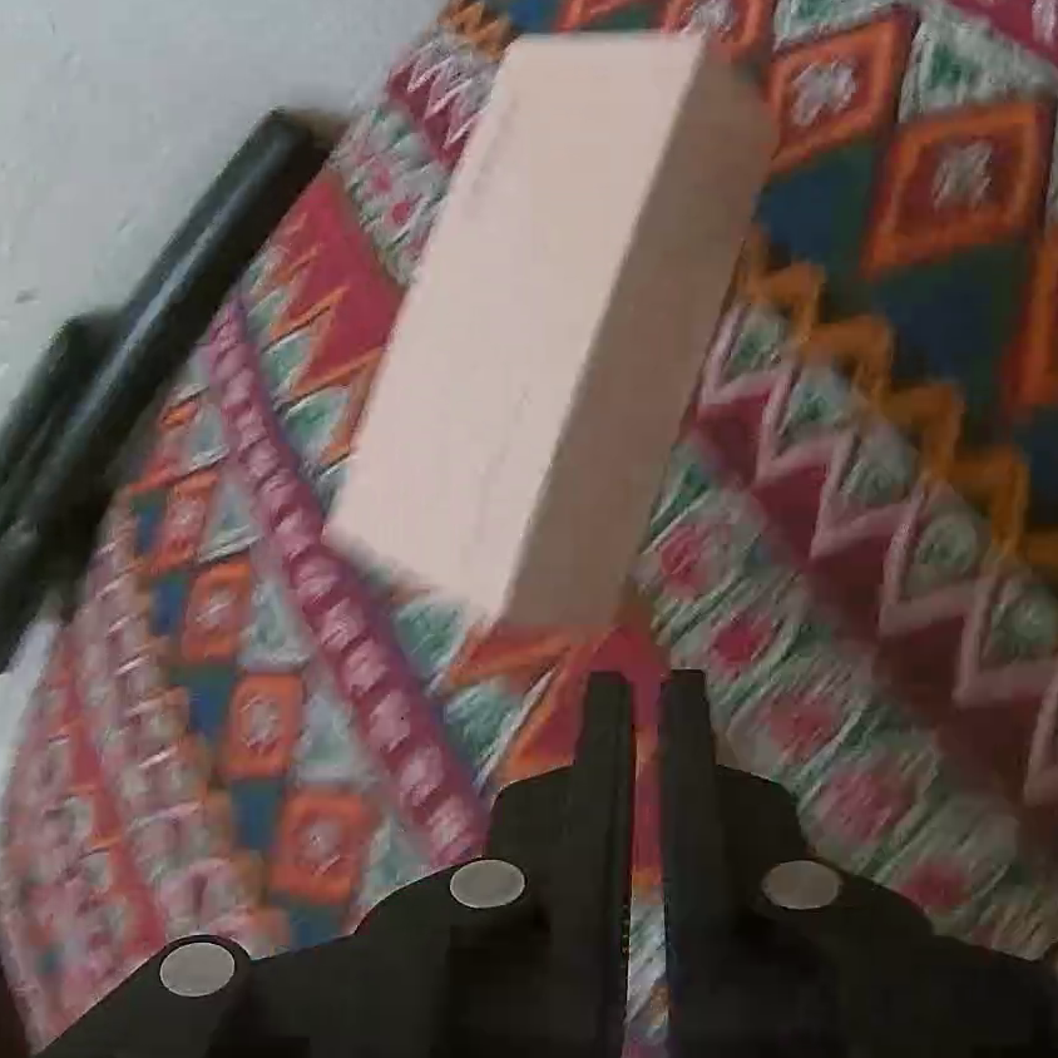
**Question:** If you measured the salmon-pink storage box with a tape, what would you get along its longest side?
**Answer:** approximately 11.5 cm

**Question:** How wide is the salmon-pink storage box where the fingers would close on it?
**Answer:** approximately 6.2 cm

